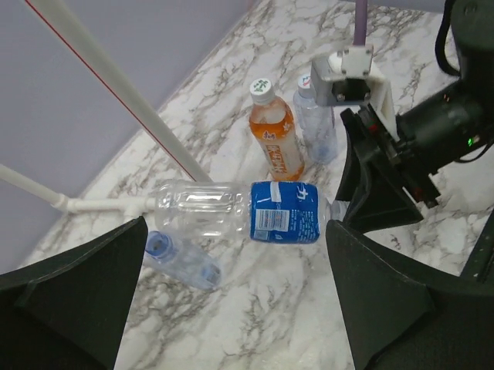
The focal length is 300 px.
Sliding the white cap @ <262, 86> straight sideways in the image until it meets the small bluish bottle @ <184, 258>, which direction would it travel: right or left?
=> Left
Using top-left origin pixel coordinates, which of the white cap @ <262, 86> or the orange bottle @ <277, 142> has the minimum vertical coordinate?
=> The white cap
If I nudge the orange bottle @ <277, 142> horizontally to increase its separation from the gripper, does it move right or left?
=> Right
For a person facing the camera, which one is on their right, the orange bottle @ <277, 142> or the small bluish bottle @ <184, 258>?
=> The small bluish bottle
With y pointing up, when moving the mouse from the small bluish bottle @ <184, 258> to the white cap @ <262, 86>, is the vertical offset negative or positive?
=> Positive
